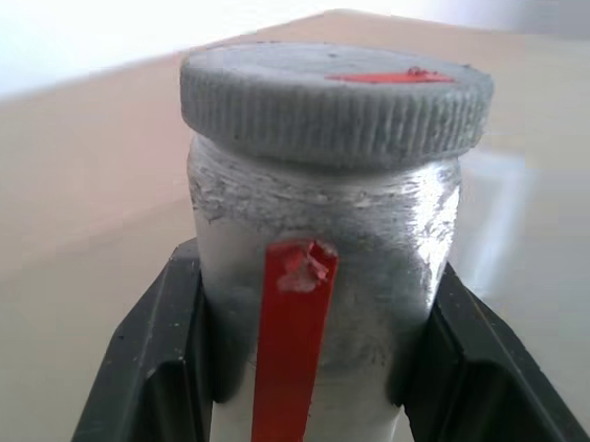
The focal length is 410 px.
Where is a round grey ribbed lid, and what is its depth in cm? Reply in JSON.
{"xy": [323, 104], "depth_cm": 5.2}
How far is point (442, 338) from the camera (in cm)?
6.4
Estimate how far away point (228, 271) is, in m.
0.063
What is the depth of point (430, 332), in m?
0.067
